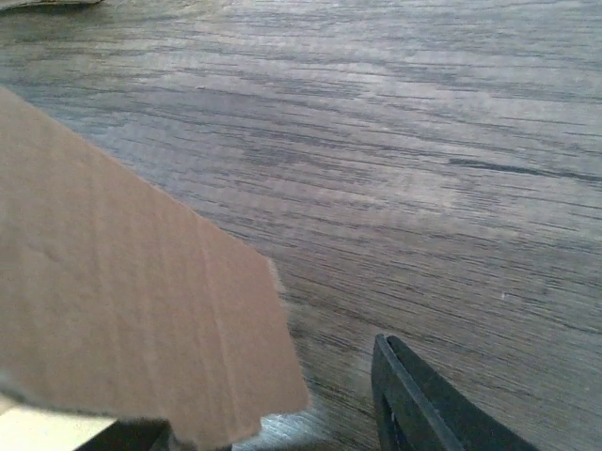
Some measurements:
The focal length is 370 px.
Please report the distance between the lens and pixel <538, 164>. 102 millimetres
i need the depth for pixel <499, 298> 98 millimetres
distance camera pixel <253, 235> 129 millimetres
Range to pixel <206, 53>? 159 millimetres
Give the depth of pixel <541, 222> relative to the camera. 99 millimetres
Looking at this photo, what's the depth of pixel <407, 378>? 73 millimetres
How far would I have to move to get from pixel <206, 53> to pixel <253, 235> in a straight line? 87 millimetres
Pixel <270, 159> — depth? 134 millimetres
